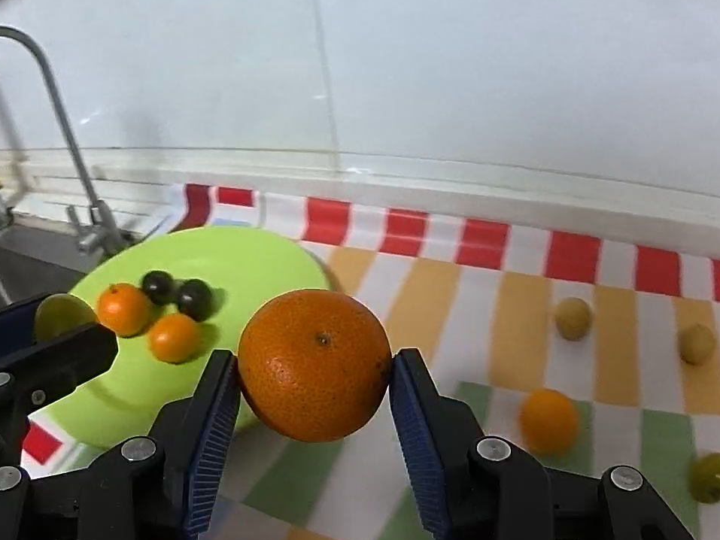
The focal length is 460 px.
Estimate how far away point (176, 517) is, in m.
0.065
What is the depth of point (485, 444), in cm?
7.5
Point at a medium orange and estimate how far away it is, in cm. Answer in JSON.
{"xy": [548, 414], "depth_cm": 20.1}
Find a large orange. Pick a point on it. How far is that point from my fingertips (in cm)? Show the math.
Where the fingertips would meet: at (319, 364), depth ≈ 12.9 cm
Large orange: at (314, 356), depth ≈ 10.6 cm
Forward = object depth - fingertip depth = 10.6 - 12.9 = -2.3 cm
Right of the fingertips ≈ -0.1 cm
Down from the fingertips ≈ -0.9 cm
Total distance = sqrt(forward^2 + right^2 + down^2) = sqrt((-2.3)^2 + (-0.1)^2 + (-0.9)^2) = 2.5 cm
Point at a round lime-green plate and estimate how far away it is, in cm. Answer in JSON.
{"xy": [247, 267], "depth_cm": 35.9}
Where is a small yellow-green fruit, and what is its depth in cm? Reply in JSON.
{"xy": [572, 315], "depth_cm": 25.9}
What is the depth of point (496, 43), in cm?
28.6
